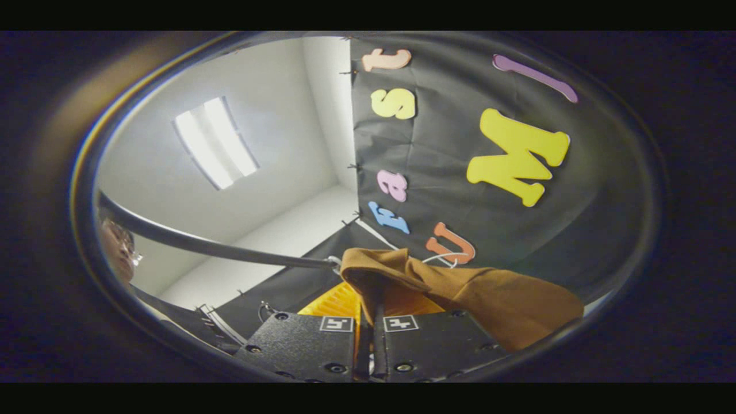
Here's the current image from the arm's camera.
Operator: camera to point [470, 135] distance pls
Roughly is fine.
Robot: 395 millimeters
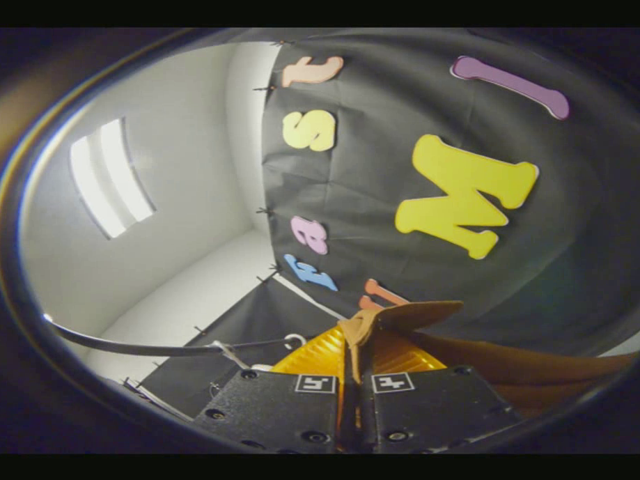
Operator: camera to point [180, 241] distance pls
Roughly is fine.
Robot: 1339 millimeters
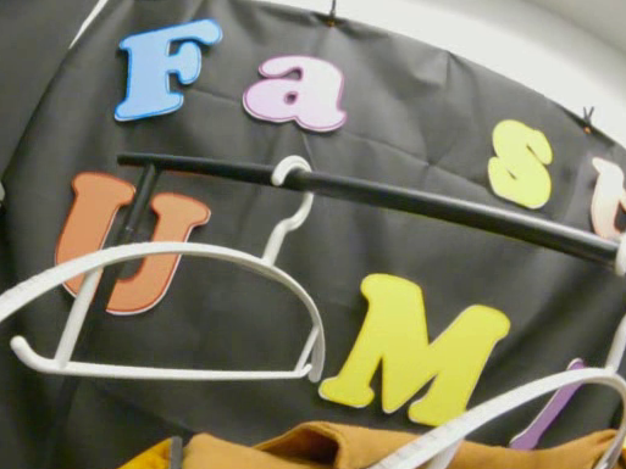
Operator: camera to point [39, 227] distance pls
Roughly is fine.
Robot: 687 millimeters
